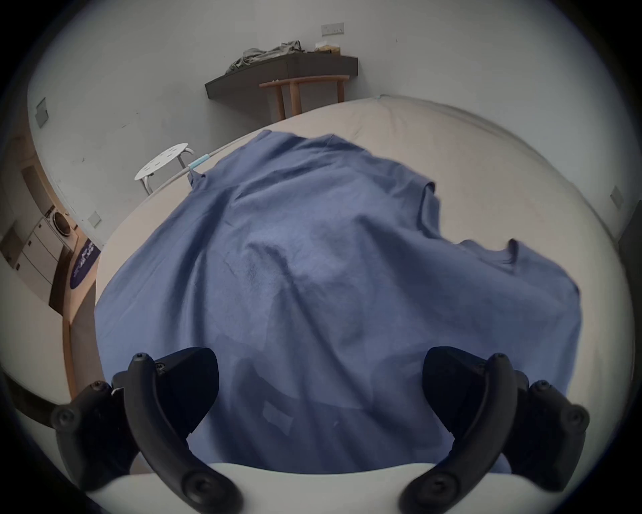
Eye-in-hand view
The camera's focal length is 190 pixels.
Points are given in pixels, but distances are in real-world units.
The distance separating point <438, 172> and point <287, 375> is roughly 29.2 cm.
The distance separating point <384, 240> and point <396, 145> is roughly 24.3 cm.
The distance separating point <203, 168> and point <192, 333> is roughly 31.6 cm.
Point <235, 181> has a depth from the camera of 20.8 cm.
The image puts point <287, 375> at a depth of 9.8 cm.
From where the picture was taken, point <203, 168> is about 28.8 cm away.
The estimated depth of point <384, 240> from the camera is 13.0 cm.
